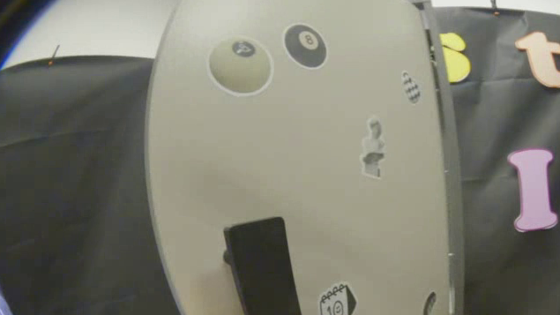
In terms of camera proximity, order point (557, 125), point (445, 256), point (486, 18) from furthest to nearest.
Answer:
1. point (486, 18)
2. point (557, 125)
3. point (445, 256)

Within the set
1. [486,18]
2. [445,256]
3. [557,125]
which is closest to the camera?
[445,256]

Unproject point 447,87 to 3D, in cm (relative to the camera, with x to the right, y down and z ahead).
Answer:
(23.6, -13.4, 37.5)

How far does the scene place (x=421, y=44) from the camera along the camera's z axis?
37.7 cm

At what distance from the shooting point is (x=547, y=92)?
0.67m

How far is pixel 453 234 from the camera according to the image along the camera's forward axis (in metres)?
0.35

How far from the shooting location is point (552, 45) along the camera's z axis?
0.66 meters

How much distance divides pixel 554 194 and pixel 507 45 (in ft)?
2.17

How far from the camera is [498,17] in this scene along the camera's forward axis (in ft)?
2.57

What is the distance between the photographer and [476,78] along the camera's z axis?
812 millimetres

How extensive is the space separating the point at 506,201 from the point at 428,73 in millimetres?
674

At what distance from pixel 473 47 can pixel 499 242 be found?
2.716 ft

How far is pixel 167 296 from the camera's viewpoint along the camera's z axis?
1.05m

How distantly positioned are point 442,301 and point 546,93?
918 mm

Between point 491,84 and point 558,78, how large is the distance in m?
0.28

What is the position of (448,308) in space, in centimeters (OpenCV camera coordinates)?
(25.1, 26.7, 33.3)

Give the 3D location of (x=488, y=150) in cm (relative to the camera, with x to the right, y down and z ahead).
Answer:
(65.5, -6.0, 76.3)

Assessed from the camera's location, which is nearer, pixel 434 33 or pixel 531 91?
pixel 434 33

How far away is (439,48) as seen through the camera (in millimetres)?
388

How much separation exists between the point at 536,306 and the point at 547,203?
0.46 meters

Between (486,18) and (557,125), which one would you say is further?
(486,18)

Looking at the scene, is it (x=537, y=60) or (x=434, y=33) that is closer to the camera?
(x=434, y=33)

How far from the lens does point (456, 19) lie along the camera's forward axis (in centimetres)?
87.4
